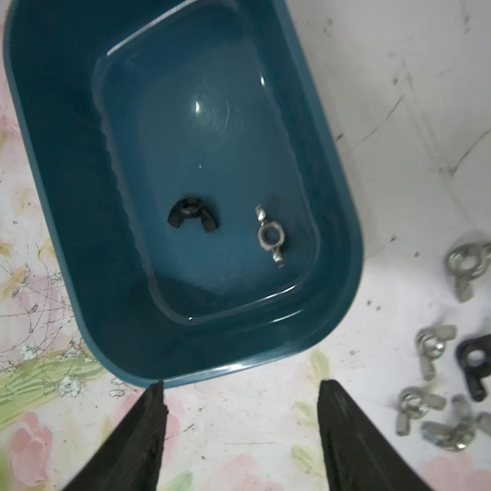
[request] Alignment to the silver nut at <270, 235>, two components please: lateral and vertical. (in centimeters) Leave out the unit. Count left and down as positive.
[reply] -2.0, -0.2
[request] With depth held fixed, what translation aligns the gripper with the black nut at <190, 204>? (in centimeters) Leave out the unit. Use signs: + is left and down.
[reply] 3.9, -1.8
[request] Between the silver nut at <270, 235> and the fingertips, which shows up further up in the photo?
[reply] the silver nut at <270, 235>
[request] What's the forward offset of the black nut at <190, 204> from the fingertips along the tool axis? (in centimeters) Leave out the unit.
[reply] 13.4
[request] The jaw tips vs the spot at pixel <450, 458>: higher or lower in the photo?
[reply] higher
